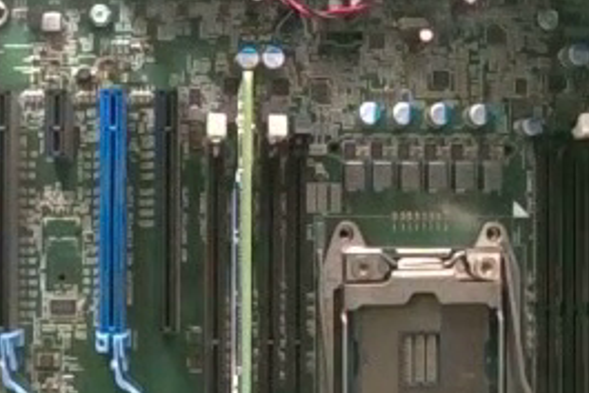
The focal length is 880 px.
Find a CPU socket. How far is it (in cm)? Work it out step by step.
Location: (421, 329)
Endpoints: (323, 358), (521, 358)
Apparent size = 521 - 323 = 198 px
True size: about 7.5 cm
Distance from the camera = focal length * true size / apparent size = 880 * 7.5 / 198 = 33.3 cm
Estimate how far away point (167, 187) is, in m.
0.327
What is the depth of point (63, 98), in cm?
32.1
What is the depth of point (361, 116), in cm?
32.5
